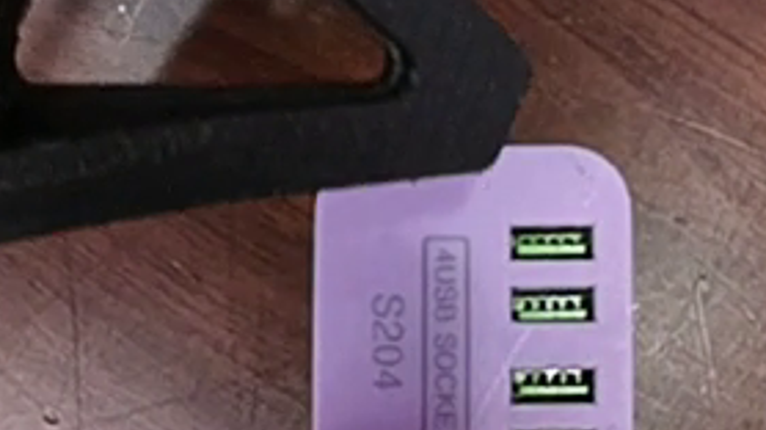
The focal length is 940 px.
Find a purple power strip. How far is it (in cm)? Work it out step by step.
Pixel: (469, 293)
Edges: (315, 307), (632, 307)
Size in pixels = 632 - 315 = 317 px
Actual size ~ 4.8 cm
Depth = focal length * actual size / size in pixels = 940 * 4.8 / 317 = 14.2 cm
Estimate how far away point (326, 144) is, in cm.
10.0
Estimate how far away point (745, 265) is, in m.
0.17
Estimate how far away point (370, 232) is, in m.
0.14
